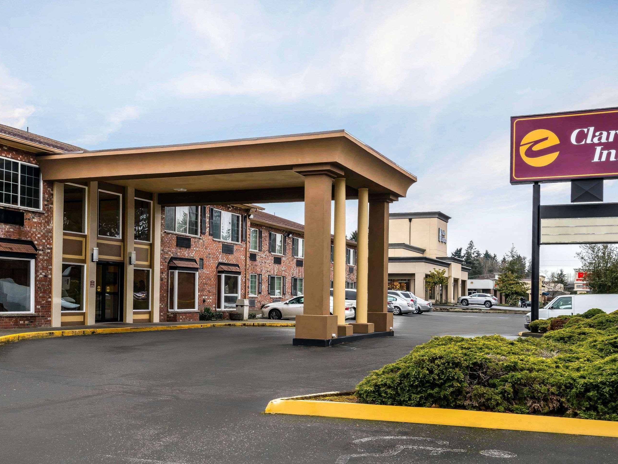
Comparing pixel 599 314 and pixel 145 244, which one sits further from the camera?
pixel 145 244

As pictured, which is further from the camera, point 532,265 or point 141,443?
point 532,265

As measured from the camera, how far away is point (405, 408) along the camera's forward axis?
7306mm

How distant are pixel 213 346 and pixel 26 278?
713 cm

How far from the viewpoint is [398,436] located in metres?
6.54

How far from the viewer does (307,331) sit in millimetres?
16173

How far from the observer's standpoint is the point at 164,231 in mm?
26215

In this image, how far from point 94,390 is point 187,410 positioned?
6.98 feet

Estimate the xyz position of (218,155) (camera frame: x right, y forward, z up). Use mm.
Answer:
(-2464, 17369, 2095)

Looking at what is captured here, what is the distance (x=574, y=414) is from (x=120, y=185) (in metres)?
19.6

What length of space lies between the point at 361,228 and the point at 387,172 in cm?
191

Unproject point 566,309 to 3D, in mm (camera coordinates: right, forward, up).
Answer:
(9360, 22894, -2820)

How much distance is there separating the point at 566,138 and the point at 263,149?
33.2ft

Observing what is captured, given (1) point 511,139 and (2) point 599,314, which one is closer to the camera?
(2) point 599,314

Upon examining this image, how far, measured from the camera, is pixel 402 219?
216 ft

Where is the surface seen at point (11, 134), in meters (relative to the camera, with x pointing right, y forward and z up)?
(-9.68, 20.69, 3.17)

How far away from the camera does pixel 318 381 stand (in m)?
10.1

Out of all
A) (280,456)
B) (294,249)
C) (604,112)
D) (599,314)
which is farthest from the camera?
(294,249)

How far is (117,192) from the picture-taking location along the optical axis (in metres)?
23.4

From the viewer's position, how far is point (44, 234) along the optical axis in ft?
65.3

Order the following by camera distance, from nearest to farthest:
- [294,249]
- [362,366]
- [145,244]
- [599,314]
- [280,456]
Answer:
1. [280,456]
2. [362,366]
3. [599,314]
4. [145,244]
5. [294,249]

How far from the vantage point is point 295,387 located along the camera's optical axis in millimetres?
9487

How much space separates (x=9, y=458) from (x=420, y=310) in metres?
37.7
